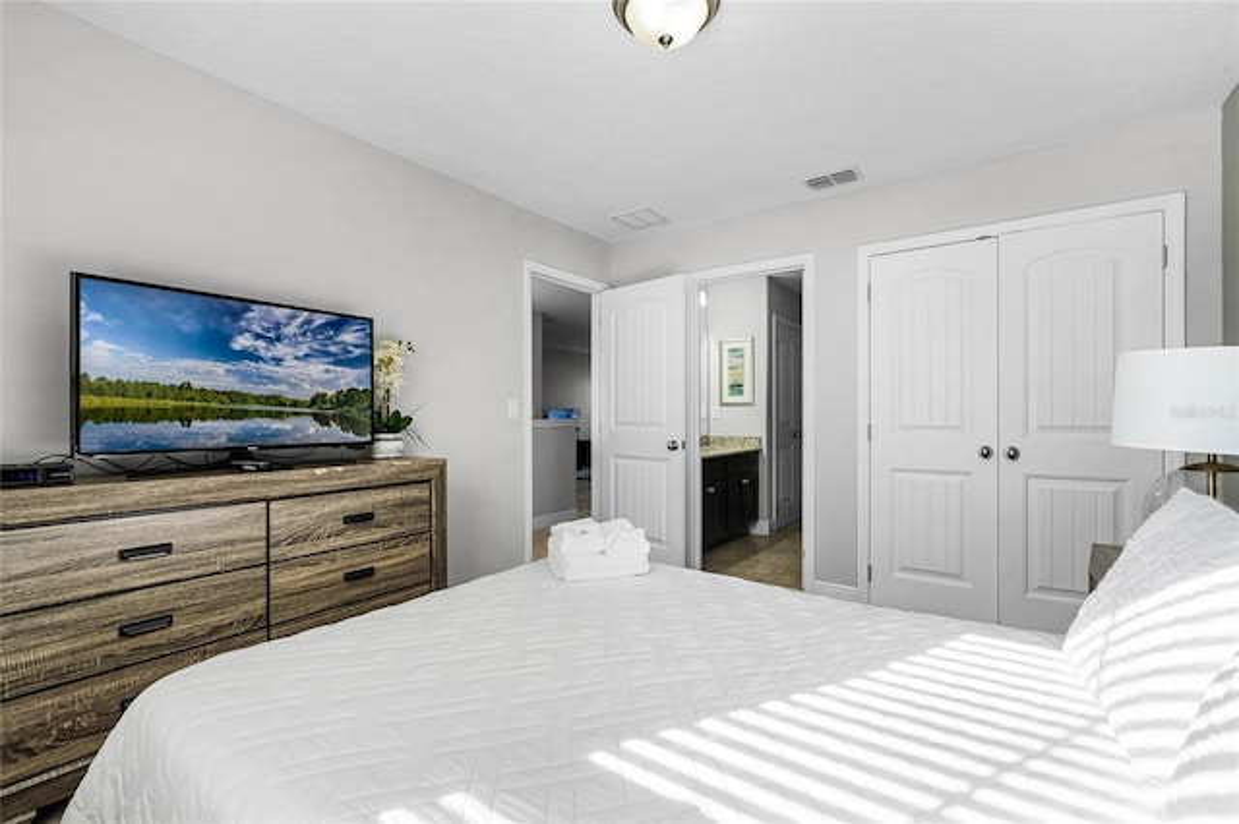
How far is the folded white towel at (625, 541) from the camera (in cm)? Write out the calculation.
Endpoints: (605, 548), (651, 548)
Actual size: about 16.2 cm
Apparent size = 651 - 605 = 46 px
Focal length: about 580 px
Depth = focal length * actual size / apparent size = 580 * 16.2 / 46 = 204.3 cm
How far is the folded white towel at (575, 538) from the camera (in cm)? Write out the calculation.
Endpoints: (548, 537), (604, 535)
Actual size: about 19.5 cm
Apparent size = sqrt((604 - 548)^2 + (537 - 535)^2) = 56 px
Depth = focal length * actual size / apparent size = 580 * 19.5 / 56 = 202.0 cm
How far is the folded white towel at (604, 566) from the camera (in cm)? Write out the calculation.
Endpoints: (548, 568), (651, 569)
Actual size: about 35.2 cm
Apparent size = sqrt((651 - 548)^2 + (569 - 568)^2) = 103 px
Depth = focal length * actual size / apparent size = 580 * 35.2 / 103 = 198.2 cm
